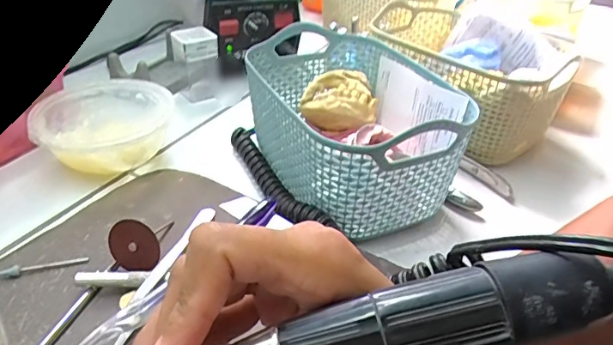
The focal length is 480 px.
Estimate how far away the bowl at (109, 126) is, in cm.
37.6
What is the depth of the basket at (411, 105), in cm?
35.4
